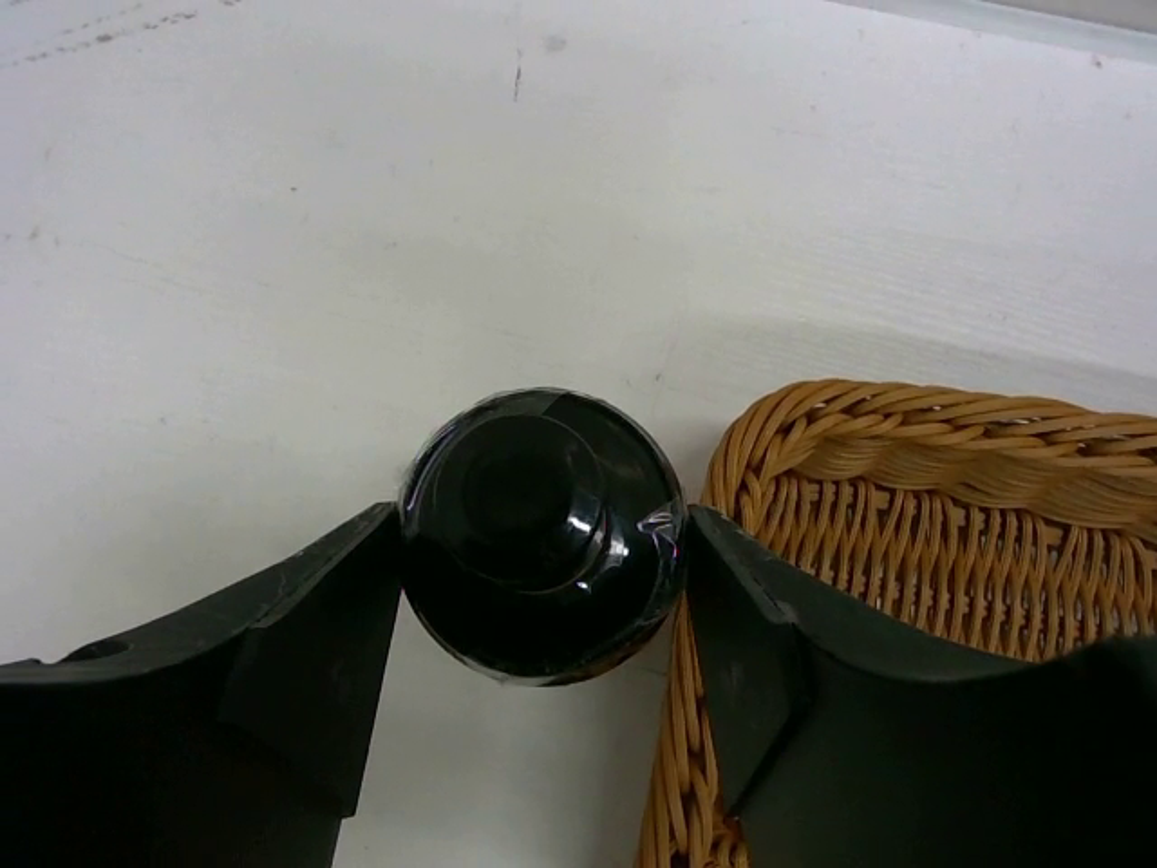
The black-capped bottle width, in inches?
To fit around the black-capped bottle, the fingers should spread 2.0 inches.
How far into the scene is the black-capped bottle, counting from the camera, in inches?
The distance between the camera and the black-capped bottle comes out to 4.8 inches.
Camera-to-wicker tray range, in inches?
The range from the camera to the wicker tray is 9.1 inches.
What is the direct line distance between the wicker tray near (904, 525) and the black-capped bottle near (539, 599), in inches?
The Euclidean distance from the wicker tray to the black-capped bottle measures 6.2 inches.
